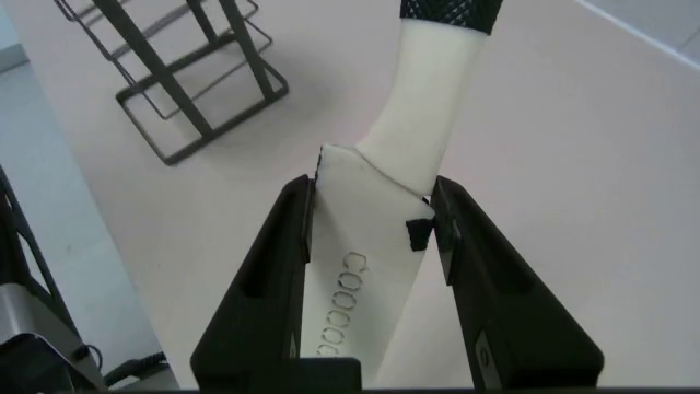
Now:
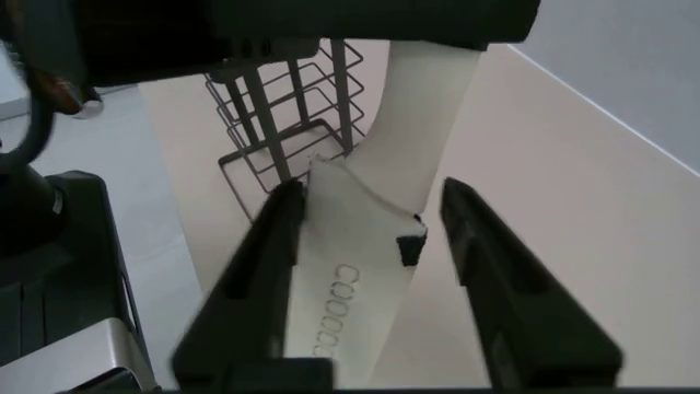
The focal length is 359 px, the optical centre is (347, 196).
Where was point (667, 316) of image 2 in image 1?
[601, 189]
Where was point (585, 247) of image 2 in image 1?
[518, 132]
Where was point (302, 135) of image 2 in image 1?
[209, 58]
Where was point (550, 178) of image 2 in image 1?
[479, 66]
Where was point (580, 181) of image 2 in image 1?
[511, 63]
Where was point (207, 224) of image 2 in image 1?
[111, 173]
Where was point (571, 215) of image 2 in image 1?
[502, 101]
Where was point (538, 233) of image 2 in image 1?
[468, 125]
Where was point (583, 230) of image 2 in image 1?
[515, 115]
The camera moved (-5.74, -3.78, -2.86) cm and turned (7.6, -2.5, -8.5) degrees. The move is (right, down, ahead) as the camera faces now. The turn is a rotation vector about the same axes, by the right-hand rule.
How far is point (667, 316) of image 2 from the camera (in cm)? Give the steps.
Same point in image 1: (601, 189)
Lens distortion: small
Without the rotation = (601, 189) rotated by (-7.6, 2.5, 8.5) degrees = (623, 278)
Shift in x = 623 - 667 = -44 px
Pixels from centre = 623 - 347 = 276 px
Depth = (focal length · move right - pixels from centre · move ahead) / shift = (359 · (-5.74) - 276 · (-2.86)) / (-44) = (-2060.66 - (-789.36)) / (-44) = -1271.3 / (-44) = 28.9 cm
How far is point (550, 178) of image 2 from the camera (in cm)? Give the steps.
Same point in image 1: (479, 66)
Lens distortion: small
Without the rotation = (479, 66) rotated by (-7.6, 2.5, 8.5) degrees = (506, 137)
Shift in x = 506 - 550 = -44 px
Pixels from centre = 506 - 347 = 159 px
Depth = (focal length · move right - pixels from centre · move ahead) / shift = (359 · (-5.74) - 159 · (-2.86)) / (-44) = (-2060.66 - (-454.74)) / (-44) = -1605.92 / (-44) = 36.5 cm
